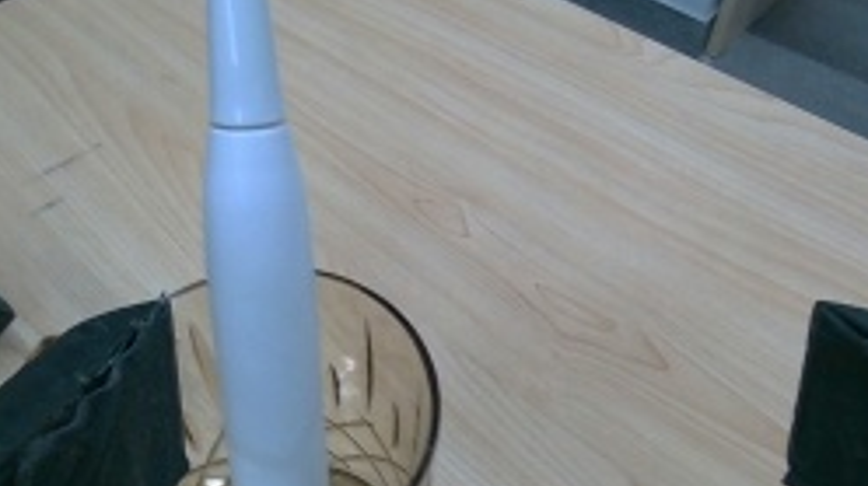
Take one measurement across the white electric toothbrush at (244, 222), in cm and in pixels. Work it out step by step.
Actual size ~ 2.1 cm
Edge pixels: (203, 226), (304, 217)
Size in pixels = sqrt((304 - 203)**2 + (226 - 217)**2) = 101 px
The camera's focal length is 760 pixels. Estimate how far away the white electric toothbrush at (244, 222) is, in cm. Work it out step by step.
Distance from the camera = focal length * actual size / size in pixels = 760 * 2.1 / 101 = 15.8 cm
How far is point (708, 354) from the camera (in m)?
0.294
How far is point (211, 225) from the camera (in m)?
0.160
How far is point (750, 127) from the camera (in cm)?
38.0
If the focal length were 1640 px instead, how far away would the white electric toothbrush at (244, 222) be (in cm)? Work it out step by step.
Distance from the camera = focal length * actual size / size in pixels = 1640 * 2.1 / 101 = 34.1 cm
